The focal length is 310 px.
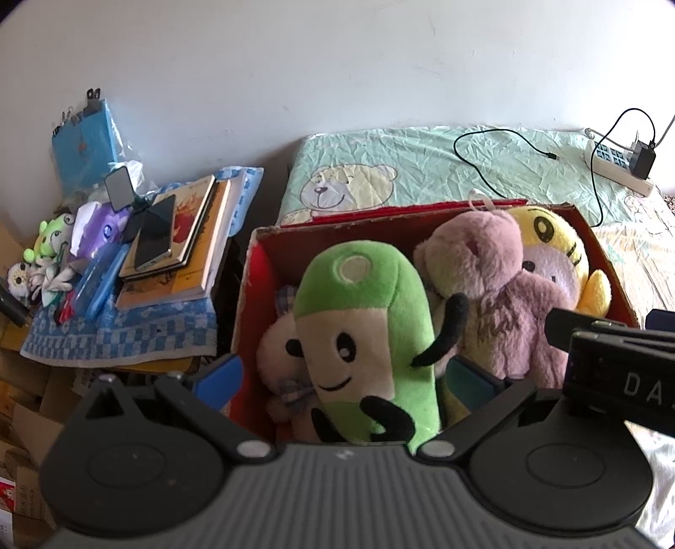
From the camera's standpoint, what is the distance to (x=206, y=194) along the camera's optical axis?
1.616 ft

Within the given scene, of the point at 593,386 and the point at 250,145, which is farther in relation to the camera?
the point at 250,145

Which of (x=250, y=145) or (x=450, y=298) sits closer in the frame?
(x=450, y=298)

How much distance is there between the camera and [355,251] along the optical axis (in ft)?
0.499

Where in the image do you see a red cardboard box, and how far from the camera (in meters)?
[247, 296], 0.215 meters

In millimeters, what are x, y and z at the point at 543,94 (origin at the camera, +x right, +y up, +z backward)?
(409, 387, -474)

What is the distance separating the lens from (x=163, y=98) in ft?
1.621

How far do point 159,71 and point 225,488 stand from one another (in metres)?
0.706

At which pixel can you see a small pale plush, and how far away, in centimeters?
(276,351), 20.0 centimeters

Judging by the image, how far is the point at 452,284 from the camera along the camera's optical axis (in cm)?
16.7

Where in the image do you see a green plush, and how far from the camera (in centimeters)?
[367,321], 13.7 centimeters

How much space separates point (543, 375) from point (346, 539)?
0.161 m

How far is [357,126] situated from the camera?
58.3 centimetres

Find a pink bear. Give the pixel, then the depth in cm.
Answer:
(494, 287), 16.1 cm

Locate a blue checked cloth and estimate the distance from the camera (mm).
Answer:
(114,338), 374 mm

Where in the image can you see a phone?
(156, 237)

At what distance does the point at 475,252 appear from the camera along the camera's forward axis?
6.23 inches

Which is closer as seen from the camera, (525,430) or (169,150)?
(525,430)

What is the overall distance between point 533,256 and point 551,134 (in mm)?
546

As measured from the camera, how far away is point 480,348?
0.530 feet

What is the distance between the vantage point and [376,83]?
0.506 metres

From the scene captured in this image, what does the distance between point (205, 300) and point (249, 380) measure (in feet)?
0.756

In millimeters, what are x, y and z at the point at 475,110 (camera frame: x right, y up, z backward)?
(259, 344, -532)
